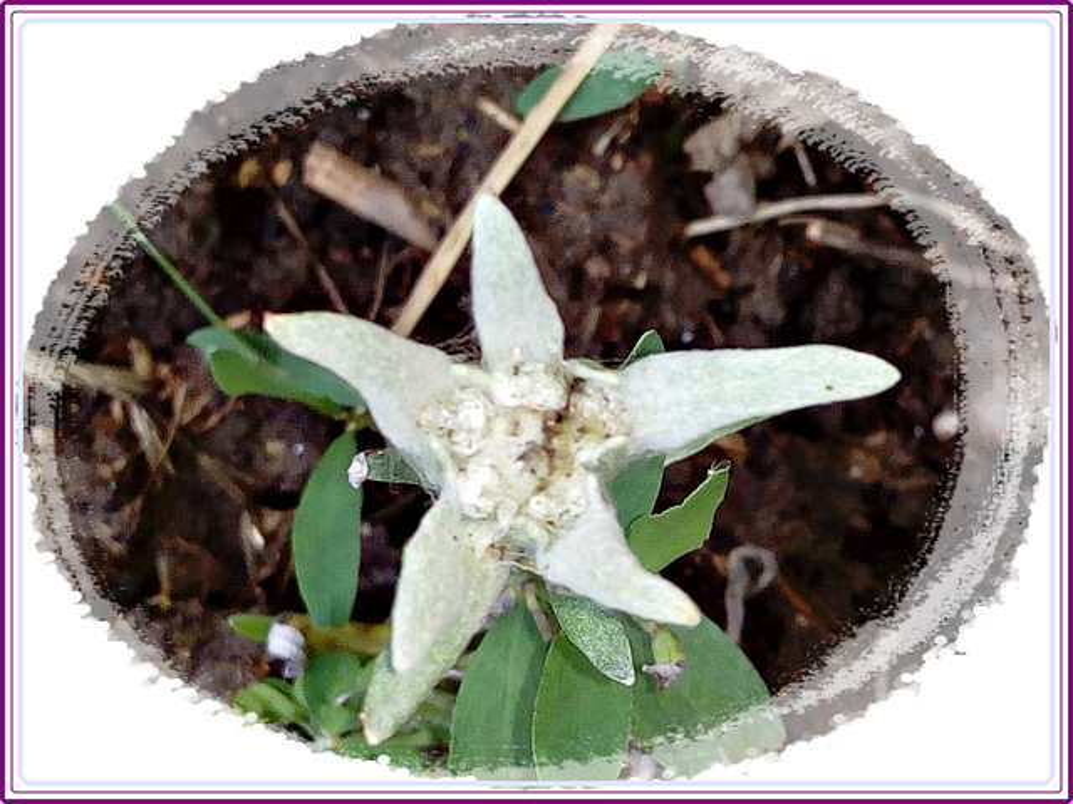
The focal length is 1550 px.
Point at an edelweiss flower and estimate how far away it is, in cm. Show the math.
Pixel: (537, 453)
Edge pixels: (406, 548), (874, 357)
Apparent span = sqrt((874 - 406)**2 + (548 - 357)**2) = 505 px
True span ~ 4.1 cm
Distance = focal length * true span / apparent span = 1550 * 4.1 / 505 = 12.6 cm
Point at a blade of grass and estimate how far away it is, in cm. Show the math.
Pixel: (180, 280)
Edge pixels: (111, 205), (259, 362)
Apparent span = sqrt((259 - 111)**2 + (362 - 205)**2) = 216 px
True span ~ 2.1 cm
Distance = focal length * true span / apparent span = 1550 * 2.1 / 216 = 15.1 cm
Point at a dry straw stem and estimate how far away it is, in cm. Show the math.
Pixel: (503, 171)
Edge pixels: (396, 329), (607, 24)
Apparent span = sqrt((607 - 396)**2 + (329 - 24)**2) = 371 px
True span ~ 3.8 cm
Distance = focal length * true span / apparent span = 1550 * 3.8 / 371 = 15.9 cm
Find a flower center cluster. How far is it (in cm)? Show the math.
Pixel: (522, 451)
Edge pixels: (480, 540), (562, 365)
Apparent span = sqrt((562 - 480)**2 + (540 - 365)**2) = 193 px
True span ~ 1.6 cm
Distance = focal length * true span / apparent span = 1550 * 1.6 / 193 = 12.8 cm
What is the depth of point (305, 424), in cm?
16.2
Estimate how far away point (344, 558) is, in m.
0.150
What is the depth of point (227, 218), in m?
0.159
